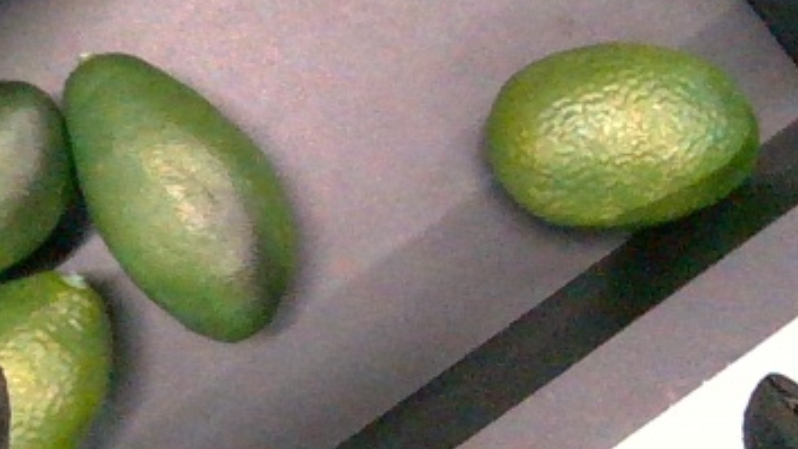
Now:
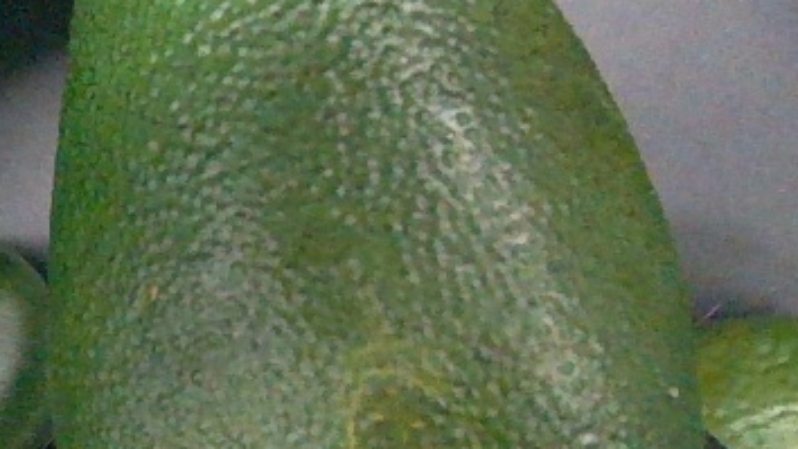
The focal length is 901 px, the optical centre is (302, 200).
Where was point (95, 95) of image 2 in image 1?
moved
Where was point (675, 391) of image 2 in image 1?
on the gripper
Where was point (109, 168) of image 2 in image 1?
moved
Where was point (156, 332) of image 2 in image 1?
moved
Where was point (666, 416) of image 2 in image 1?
on the gripper
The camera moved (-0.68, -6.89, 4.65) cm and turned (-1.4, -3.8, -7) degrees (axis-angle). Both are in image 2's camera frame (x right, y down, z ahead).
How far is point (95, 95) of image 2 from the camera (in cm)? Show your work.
Match in image 1: it moved, so can't triangulate
Depth by eye ≈ 6.7 cm
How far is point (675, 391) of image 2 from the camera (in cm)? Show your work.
Match in image 1: it moves with the camera, so can't triangulate
Depth by eye ≈ 6.5 cm
